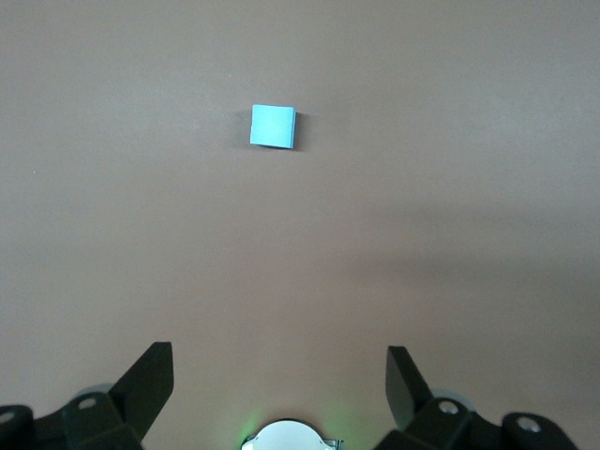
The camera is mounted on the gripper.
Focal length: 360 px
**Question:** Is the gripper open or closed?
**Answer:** It is open.

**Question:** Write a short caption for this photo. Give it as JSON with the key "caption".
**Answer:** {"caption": "A small light blue block on a plain surface, seen from above a robot gripper"}

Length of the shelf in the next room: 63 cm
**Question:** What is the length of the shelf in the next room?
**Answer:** The shelf in the next room is 63 cm long.

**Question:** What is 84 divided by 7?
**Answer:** 84 divided by 7 is 12.

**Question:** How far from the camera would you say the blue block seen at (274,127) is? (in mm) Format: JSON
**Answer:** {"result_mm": 541}

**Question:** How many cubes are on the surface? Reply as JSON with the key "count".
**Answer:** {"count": 1}

